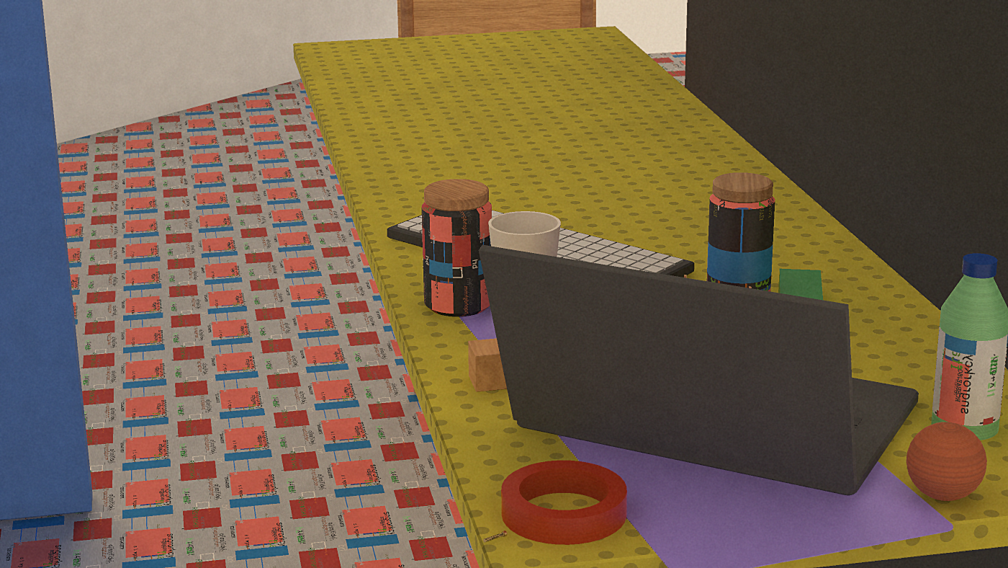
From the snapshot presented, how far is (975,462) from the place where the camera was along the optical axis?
1498mm

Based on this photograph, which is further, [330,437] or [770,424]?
[330,437]

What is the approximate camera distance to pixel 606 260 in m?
2.04

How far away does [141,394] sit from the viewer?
12.020ft

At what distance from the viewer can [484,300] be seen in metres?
1.93

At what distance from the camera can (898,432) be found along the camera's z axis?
1.66 metres

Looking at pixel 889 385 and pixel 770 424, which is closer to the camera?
pixel 770 424

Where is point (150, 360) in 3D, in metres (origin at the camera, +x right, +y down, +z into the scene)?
(-0.757, 0.162, 3.830)

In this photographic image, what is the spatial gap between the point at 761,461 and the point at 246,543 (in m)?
1.69

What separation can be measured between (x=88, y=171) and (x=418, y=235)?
3164 millimetres

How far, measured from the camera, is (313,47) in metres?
3.09

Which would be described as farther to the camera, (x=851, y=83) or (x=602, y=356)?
(x=851, y=83)

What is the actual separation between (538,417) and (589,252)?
44.8 centimetres

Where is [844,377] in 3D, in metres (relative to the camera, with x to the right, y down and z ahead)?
(0.277, 0.076, 1.456)

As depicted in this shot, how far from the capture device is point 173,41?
18.389 feet

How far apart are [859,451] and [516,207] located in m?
0.79

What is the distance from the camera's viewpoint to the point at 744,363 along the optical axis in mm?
1495
